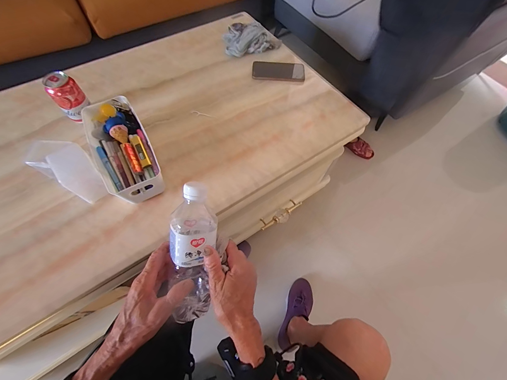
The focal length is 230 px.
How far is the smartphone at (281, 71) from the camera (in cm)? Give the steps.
Opposite edges: (252, 69), (304, 73)
Real size parallel to the image plane ~ 16.4 cm
Size in the image = sqrt((304 - 252)**2 + (73 - 69)**2) = 52 px
Distance from the camera = focal length * real size / size in the image = 230 * 16.4 / 52 = 72.5 cm
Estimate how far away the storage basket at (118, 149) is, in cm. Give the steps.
Opposite edges: (103, 102), (140, 202)
Real size parallel to the image plane ~ 24.2 cm
Size in the image = sqrt((140 - 103)**2 + (202 - 102)**2) = 107 px
Distance from the camera = focal length * real size / size in the image = 230 * 24.2 / 107 = 52.0 cm
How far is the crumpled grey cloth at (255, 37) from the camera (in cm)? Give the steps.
Opposite edges: (225, 52), (281, 40)
Real size parallel to the image plane ~ 19.0 cm
Size in the image = sqrt((281 - 225)**2 + (52 - 40)**2) = 57 px
Distance from the camera = focal length * real size / size in the image = 230 * 19.0 / 57 = 76.7 cm
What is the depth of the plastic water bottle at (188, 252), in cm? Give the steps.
Opposite edges: (193, 182), (190, 321)
Real size parallel to the image plane ~ 21.2 cm
Size in the image = sqrt((193 - 190)**2 + (321 - 182)**2) = 139 px
Distance from the camera = focal length * real size / size in the image = 230 * 21.2 / 139 = 35.1 cm
